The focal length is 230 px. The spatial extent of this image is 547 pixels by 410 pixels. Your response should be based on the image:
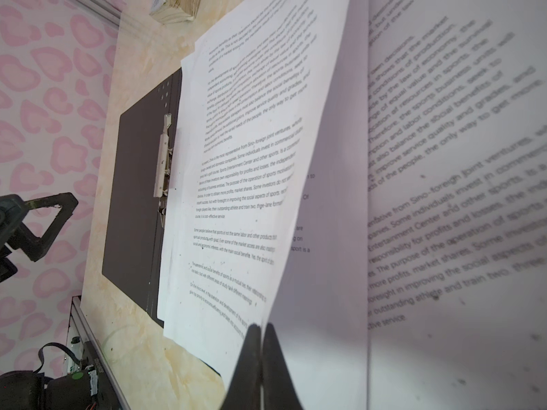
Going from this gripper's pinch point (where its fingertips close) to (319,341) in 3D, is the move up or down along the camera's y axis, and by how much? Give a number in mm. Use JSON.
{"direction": "down", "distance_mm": 25}

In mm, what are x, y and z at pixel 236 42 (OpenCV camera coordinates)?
(-37, -146, 220)

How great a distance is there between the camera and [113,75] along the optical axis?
551mm

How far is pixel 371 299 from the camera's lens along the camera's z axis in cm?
12.3

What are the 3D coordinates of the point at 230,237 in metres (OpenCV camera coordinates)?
(-0.037, 0.026, 0.194)

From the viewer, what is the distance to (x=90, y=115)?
59.5 centimetres

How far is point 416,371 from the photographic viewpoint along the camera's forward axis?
4.26 inches

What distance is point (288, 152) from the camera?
6.42 inches

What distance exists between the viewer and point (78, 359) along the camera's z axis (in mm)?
423

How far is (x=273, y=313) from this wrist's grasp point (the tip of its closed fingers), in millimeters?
68

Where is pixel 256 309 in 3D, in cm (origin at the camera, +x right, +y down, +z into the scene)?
(-1.3, 7.2, 16.7)

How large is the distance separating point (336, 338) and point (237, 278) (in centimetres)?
8.4

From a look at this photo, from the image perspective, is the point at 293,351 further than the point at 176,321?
No

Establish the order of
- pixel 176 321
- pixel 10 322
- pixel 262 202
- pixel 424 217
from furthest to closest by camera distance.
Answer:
pixel 10 322, pixel 176 321, pixel 262 202, pixel 424 217

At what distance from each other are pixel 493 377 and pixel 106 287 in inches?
20.44

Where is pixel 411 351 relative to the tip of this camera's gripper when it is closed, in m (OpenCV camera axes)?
(0.071, 0.012, 0.016)

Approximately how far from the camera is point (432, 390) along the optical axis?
0.104m

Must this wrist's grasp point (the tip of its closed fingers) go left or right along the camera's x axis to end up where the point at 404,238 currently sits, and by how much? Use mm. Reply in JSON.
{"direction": "right", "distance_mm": 71}

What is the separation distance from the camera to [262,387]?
0.073m

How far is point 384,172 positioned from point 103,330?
514 mm

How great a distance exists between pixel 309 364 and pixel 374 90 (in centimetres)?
15.5

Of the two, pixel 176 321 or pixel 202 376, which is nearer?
pixel 202 376

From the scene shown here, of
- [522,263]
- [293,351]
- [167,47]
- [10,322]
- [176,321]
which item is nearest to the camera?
[522,263]

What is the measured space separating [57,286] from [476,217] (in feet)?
2.704

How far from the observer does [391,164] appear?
0.409 ft

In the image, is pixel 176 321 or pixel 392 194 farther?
pixel 176 321

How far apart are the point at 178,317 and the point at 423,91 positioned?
0.863ft
